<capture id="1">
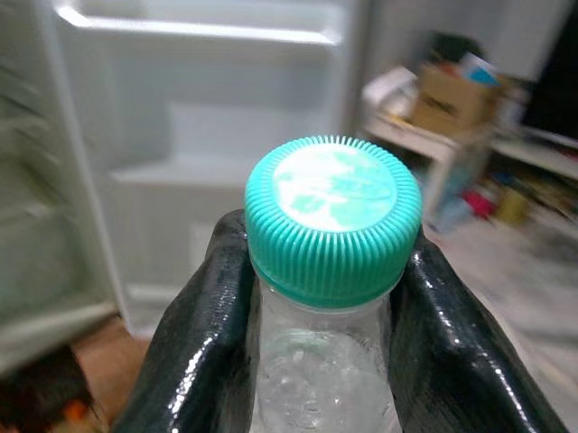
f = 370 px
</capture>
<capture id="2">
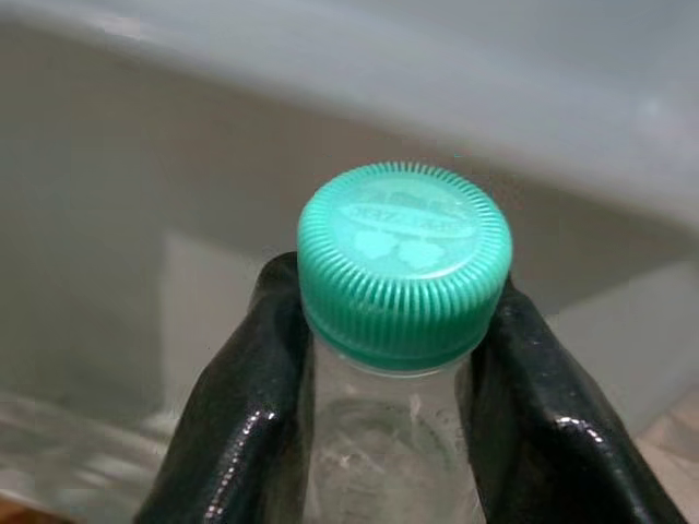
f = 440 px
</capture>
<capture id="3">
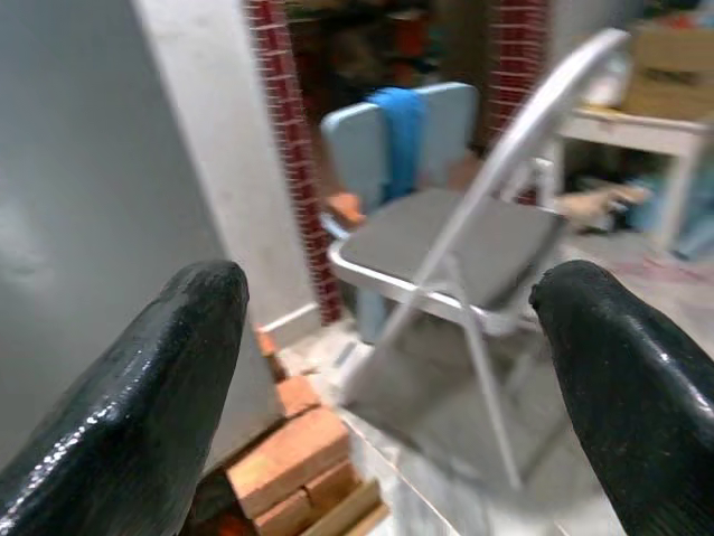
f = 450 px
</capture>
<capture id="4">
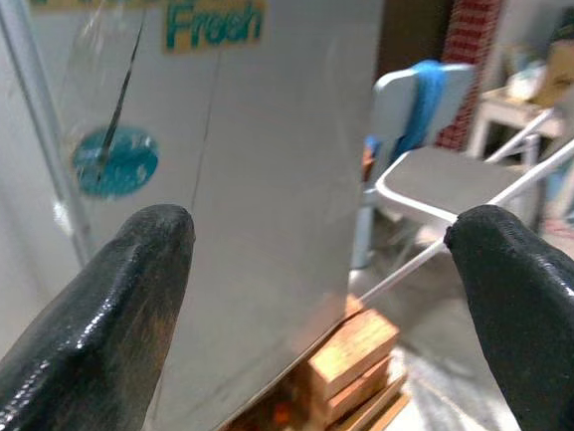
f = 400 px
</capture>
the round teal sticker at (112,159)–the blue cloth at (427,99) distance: 89.1 cm.
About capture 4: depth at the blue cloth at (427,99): 102.3 cm.
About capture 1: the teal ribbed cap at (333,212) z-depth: 6.3 cm.
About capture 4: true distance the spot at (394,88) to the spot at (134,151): 77.9 cm.
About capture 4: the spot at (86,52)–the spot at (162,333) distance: 27.6 cm.
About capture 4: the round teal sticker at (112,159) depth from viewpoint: 33.2 cm.
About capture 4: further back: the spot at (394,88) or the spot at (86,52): The spot at (394,88).
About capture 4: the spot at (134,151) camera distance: 34.3 cm.
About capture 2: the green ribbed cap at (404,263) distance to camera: 6.2 cm.
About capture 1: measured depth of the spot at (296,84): 49.7 cm.
